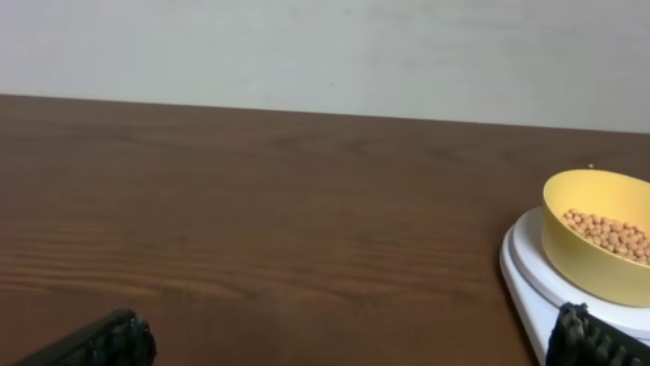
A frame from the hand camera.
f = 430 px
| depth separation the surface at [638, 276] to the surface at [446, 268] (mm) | 104 |
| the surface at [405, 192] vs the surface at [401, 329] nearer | surface at [401, 329] |
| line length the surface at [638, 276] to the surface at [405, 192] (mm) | 230 |
